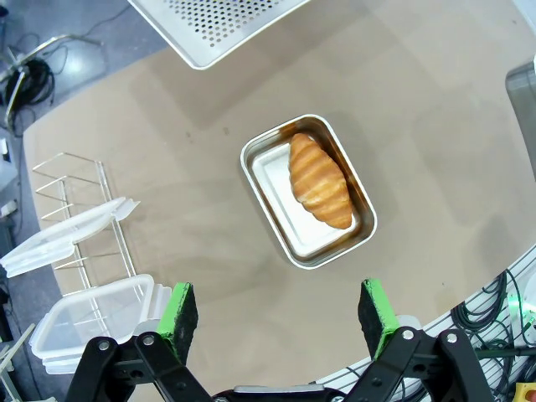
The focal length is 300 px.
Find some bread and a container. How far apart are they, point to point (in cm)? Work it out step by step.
Bread: at (316, 177), depth ~ 39.0 cm
Container: at (311, 243), depth ~ 42.7 cm
Difference in the image plane ~ 9.0 cm
Depth difference = 42.7 - 39.0 = 3.7 cm
Distance = sqrt(difference in the image plane**2 + depth difference**2) = sqrt(9.0**2 + 3.7**2) = 9.7 cm
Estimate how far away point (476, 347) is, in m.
0.538
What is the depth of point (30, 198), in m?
1.342
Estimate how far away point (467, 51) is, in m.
0.456
